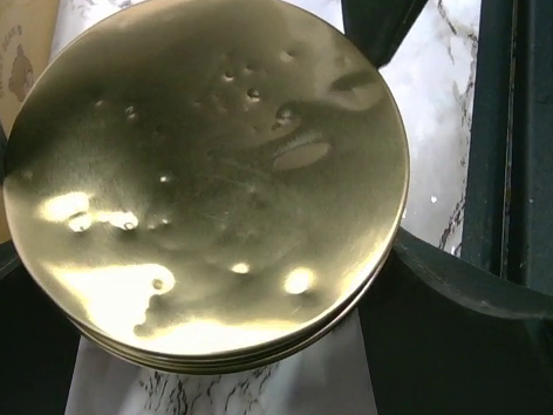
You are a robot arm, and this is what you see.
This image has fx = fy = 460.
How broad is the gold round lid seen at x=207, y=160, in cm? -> 7.8 cm
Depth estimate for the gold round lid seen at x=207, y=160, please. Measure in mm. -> 90 mm
